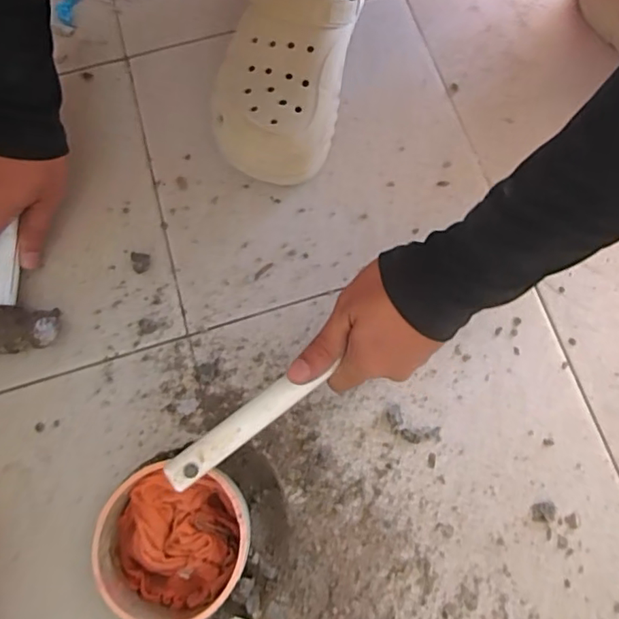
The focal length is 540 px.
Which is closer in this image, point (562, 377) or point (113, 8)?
point (562, 377)

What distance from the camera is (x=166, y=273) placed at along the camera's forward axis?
1.579 ft

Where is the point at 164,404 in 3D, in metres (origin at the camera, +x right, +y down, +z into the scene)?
(-0.117, 0.074, 0.457)

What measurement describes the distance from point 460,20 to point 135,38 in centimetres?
33.9

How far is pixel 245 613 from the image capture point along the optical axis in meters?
0.42

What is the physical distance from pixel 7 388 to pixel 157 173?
222 mm

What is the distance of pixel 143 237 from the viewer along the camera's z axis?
487 millimetres

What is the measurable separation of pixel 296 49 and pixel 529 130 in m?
0.24

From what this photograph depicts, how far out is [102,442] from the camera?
0.45 meters

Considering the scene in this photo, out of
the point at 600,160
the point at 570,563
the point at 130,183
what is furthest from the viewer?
the point at 130,183

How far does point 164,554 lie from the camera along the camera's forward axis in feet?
1.44

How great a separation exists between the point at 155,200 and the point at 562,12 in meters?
0.46

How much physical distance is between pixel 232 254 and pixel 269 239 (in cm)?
3.6

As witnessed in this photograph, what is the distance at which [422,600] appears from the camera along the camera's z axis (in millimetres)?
418

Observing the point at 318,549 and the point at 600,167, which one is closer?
the point at 600,167

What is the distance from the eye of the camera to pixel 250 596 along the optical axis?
16.78 inches

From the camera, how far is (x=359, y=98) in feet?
1.67

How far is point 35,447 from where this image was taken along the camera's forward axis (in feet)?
1.49

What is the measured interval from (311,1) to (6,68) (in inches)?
9.52

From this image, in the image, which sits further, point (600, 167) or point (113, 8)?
point (113, 8)

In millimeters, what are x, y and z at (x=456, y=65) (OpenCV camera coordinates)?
(148, -247, 514)

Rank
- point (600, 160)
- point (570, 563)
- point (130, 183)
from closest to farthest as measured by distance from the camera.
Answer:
point (600, 160), point (570, 563), point (130, 183)

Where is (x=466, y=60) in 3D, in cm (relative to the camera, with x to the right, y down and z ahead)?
(15.8, -25.2, 51.4)
